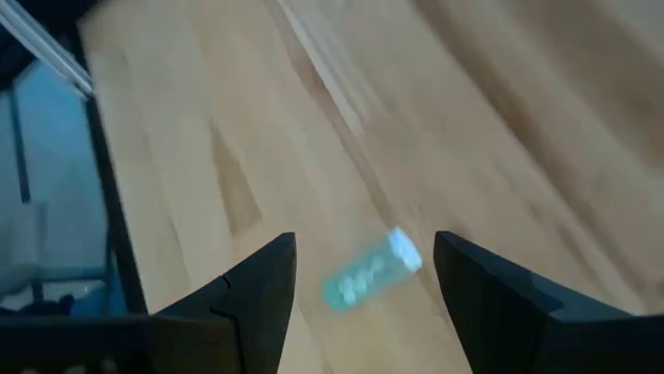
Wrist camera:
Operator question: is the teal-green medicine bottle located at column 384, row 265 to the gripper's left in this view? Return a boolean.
False
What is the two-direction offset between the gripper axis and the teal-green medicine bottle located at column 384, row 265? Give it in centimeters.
Shift 1.7cm to the right and 6.0cm down.
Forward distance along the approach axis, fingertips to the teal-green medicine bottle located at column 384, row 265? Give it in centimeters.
The teal-green medicine bottle located at column 384, row 265: 7.8cm.
